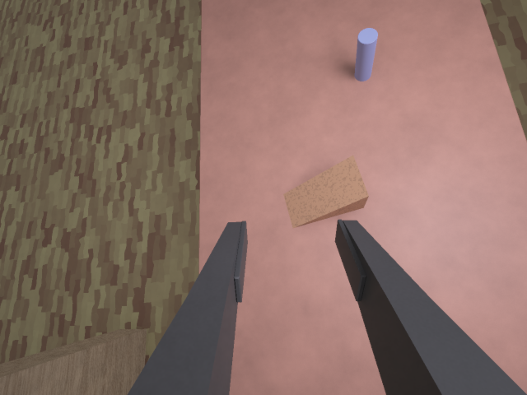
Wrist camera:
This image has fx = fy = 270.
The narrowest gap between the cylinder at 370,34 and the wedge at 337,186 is 16.5 cm.
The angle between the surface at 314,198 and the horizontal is 33 degrees.
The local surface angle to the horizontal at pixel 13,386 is 90 degrees.
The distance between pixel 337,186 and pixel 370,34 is 22.2 cm.
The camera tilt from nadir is 21 degrees.
